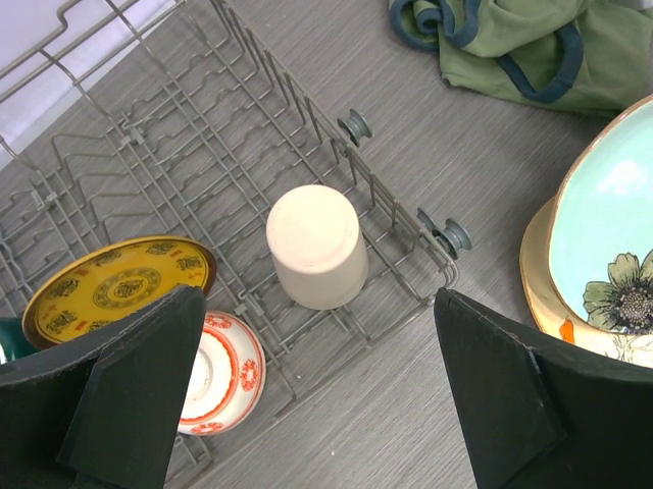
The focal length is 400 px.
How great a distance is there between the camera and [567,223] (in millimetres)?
291

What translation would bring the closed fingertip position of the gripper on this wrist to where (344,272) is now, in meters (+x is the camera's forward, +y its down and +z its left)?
(0.125, -0.001, -0.015)

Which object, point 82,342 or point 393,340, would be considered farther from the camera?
point 393,340

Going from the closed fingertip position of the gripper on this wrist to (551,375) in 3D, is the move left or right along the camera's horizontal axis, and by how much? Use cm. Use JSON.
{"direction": "right", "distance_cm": 4.5}

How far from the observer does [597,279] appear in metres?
0.31

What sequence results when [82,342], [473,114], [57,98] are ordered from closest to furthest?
[82,342] < [473,114] < [57,98]

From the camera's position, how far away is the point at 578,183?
28.0cm

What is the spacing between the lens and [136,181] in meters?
0.43

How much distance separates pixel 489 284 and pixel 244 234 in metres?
0.24

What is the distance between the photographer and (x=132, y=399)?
0.09 m

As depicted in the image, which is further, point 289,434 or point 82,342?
point 289,434

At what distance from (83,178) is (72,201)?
28 mm

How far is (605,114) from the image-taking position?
1.225ft

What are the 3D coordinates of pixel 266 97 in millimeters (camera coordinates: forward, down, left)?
(436, -163, 66)

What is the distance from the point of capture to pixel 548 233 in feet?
0.95

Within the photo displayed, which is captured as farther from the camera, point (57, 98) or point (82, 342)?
point (57, 98)

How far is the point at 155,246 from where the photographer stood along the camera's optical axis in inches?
12.29

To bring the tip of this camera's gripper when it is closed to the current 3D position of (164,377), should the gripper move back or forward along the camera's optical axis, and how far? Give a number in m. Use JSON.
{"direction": "back", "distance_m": 0.037}

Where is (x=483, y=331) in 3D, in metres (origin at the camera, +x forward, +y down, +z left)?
(0.105, 0.022, -0.041)

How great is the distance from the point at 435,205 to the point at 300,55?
0.736 feet

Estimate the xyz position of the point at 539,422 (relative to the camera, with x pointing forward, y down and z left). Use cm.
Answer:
(7.9, 3.5, -4.2)

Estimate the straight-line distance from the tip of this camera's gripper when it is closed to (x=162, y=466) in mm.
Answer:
72

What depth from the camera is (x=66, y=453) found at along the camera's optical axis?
70 millimetres

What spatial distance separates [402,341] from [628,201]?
21.0 cm

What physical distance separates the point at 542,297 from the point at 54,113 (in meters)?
0.56

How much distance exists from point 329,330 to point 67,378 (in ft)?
1.04

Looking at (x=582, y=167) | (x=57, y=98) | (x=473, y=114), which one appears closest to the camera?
(x=582, y=167)
